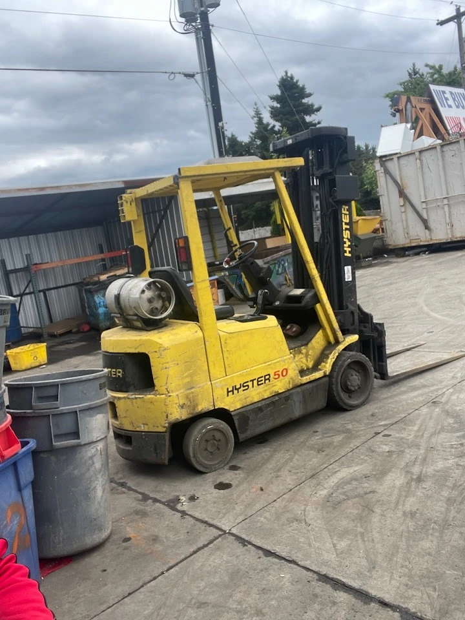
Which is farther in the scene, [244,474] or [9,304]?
[244,474]

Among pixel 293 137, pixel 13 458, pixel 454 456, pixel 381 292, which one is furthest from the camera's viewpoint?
pixel 381 292

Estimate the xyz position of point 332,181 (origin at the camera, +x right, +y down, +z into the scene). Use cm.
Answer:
(105, -134, 578)

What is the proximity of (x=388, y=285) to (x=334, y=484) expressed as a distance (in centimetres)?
1070

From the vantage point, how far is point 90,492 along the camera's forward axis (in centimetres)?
353

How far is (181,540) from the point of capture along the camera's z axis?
369cm

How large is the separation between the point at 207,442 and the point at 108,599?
1.68 meters

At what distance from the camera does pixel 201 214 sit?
44.8 feet

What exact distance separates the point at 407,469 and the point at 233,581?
1.73 m

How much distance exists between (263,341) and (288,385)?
53cm

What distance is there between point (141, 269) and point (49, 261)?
444 inches

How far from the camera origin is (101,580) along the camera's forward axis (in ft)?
11.0

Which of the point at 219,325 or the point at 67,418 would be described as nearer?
the point at 67,418

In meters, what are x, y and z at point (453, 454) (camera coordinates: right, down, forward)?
(1.75, 1.15, 4.38)

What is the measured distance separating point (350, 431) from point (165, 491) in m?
1.81

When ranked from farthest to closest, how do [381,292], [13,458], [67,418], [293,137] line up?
[381,292], [293,137], [67,418], [13,458]

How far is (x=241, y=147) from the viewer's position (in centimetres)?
4619

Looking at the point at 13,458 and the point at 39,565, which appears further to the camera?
the point at 39,565

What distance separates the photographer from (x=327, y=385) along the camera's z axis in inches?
217

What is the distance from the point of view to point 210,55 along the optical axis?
59.7 feet

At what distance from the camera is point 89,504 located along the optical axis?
3533 millimetres

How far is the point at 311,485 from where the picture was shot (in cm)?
417

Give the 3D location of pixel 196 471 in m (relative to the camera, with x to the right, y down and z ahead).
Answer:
(-0.31, 1.39, 4.75)
